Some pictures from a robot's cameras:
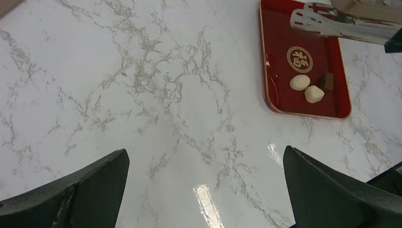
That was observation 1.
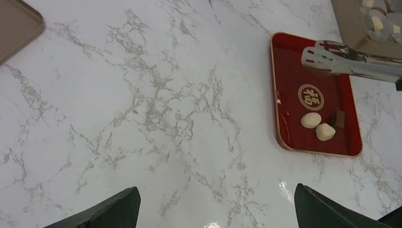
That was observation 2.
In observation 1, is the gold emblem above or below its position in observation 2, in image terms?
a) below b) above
b) above

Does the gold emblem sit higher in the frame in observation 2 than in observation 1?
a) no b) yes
a) no

